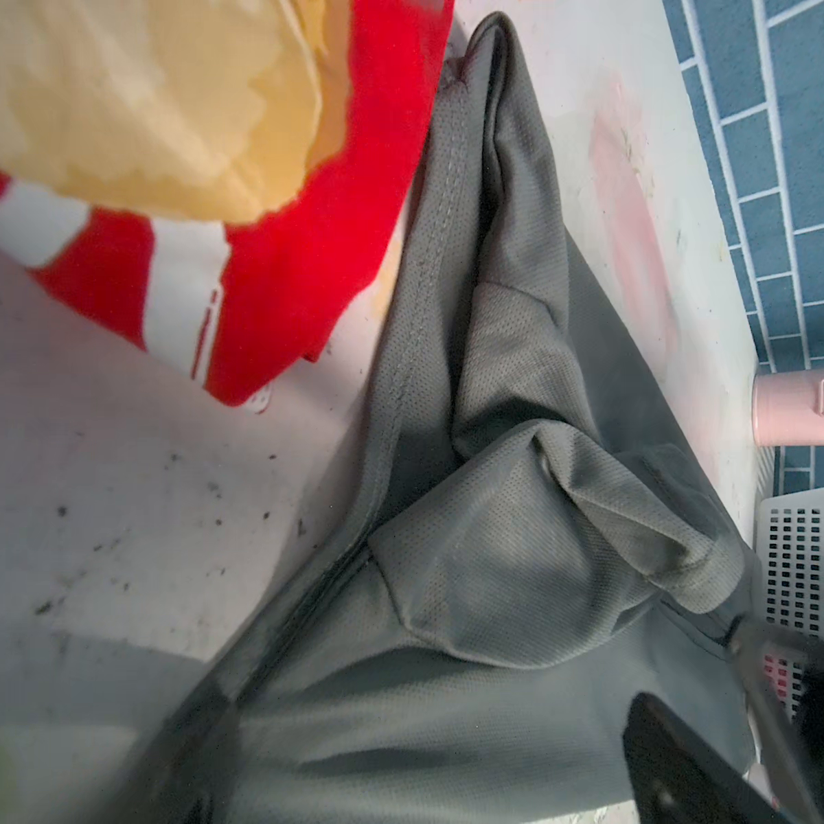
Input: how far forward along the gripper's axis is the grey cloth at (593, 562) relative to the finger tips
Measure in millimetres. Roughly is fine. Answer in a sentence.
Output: In the gripper's forward direction, the gap from the tips to the grey cloth at (593, 562) measures 65 mm.
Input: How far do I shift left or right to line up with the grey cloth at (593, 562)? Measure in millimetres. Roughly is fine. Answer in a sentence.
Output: The arm's lateral step to align the jaws with the grey cloth at (593, 562) is 59 mm right.
